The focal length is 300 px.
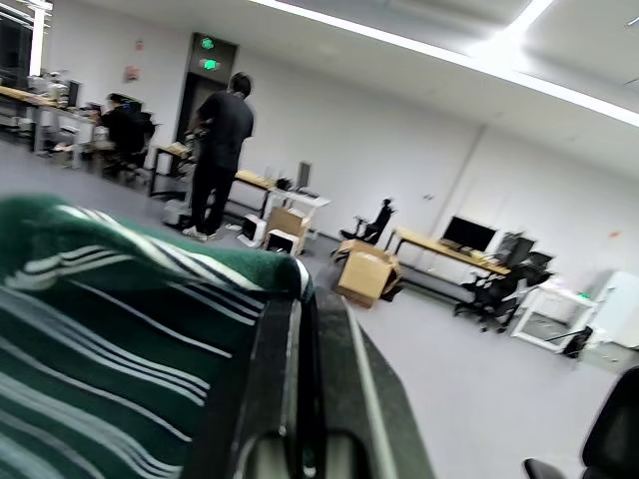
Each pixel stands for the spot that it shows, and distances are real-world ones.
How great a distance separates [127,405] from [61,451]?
35 mm

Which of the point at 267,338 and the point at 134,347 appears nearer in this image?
the point at 267,338

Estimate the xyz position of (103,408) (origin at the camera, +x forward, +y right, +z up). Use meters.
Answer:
(0.109, -0.077, -0.053)

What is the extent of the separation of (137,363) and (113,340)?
0.01 m

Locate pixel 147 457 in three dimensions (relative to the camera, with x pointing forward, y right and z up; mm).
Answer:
(109, -61, -71)

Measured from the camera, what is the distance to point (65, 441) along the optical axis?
0.11 metres

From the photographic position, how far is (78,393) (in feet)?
0.35

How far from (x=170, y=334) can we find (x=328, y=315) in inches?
2.35

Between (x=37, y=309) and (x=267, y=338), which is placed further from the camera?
(x=37, y=309)

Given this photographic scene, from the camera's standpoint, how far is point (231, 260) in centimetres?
9.6

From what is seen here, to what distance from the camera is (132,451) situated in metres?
0.11

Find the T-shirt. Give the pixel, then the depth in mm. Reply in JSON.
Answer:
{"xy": [101, 310], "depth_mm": 102}

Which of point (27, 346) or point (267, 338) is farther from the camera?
point (27, 346)

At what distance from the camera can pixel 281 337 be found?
67 mm

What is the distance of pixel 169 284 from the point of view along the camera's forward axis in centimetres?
9.7

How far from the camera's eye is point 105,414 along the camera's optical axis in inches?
4.29

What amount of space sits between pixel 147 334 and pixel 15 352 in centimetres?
5.3

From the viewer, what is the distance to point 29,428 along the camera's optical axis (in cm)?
11.2
